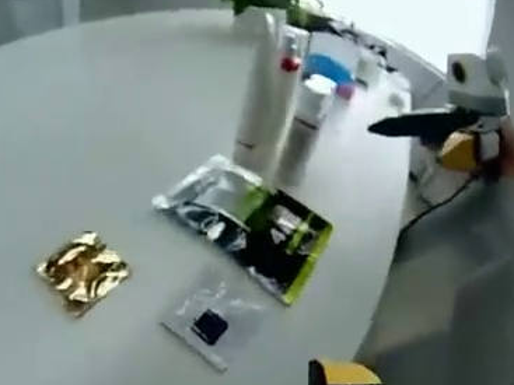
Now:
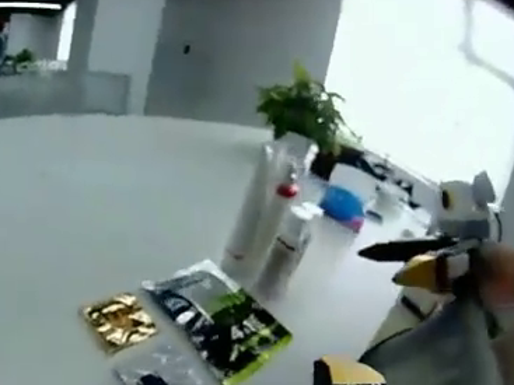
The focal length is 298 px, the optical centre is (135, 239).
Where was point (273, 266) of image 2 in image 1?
[293, 150]
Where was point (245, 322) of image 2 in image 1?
[281, 220]
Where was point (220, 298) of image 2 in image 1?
[246, 198]
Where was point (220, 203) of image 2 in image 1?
[203, 89]
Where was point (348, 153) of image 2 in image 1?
[315, 21]
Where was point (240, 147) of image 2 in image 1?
[206, 31]
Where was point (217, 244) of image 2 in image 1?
[222, 137]
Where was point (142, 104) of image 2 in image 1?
[77, 14]
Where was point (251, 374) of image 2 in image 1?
[306, 279]
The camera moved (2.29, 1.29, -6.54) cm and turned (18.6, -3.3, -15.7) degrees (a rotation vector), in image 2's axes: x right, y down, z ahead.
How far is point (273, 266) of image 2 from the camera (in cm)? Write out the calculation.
In image 1: (293, 150)
Lens distortion: too large to triangulate
Depth ≈ 33.8 cm
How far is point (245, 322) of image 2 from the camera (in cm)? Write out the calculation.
In image 1: (281, 220)
Lens distortion: too large to triangulate
Depth ≈ 31.2 cm
